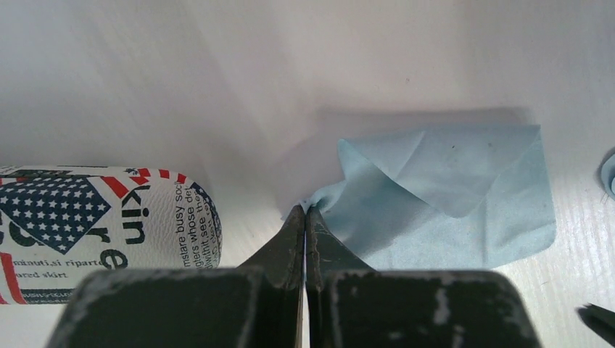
The flag-print case @ <94, 231> and the light blue cloth @ <449, 195>: which of them is farther from the lens? Return JSON. Answer: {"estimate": "light blue cloth"}
please estimate depth for the spot at <560, 141>
(in cm) Return JSON. Answer: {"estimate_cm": 14.8}
Quick check: how far is the light blue cloth @ <449, 195> from the spot at <121, 148> (cm)? Return JSON. Answer: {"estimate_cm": 15.4}
is the spot at <121, 148> further away than 6 cm from cam
Return JSON. Answer: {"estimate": true}
Which is closer: the spot at <329, 191>, the spot at <240, 14>? Return JSON. Answer: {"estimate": "spot at <240, 14>"}
Is the spot at <469, 242> nearer than 20 cm to the camera or not? Return JSON. Answer: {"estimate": true}
At what distance from the camera does the spot at <289, 224> appear (cm)? Return JSON. Answer: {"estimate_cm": 11.6}
Kindly provide the distance between the flag-print case @ <94, 231> and the spot at <329, 191>. (in cm) Return JSON. Answer: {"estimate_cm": 9.6}
